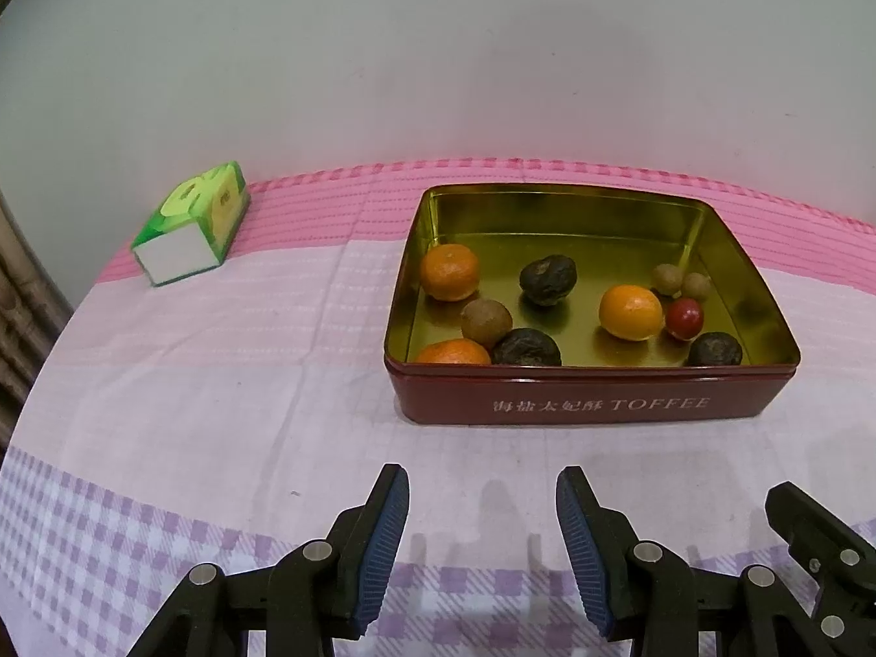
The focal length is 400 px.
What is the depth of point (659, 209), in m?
0.288
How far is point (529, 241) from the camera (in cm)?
31.7
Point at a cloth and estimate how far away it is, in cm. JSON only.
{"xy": [210, 416], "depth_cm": 22.5}
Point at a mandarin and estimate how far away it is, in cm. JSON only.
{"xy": [447, 266], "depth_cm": 25.4}
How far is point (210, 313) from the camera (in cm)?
28.5
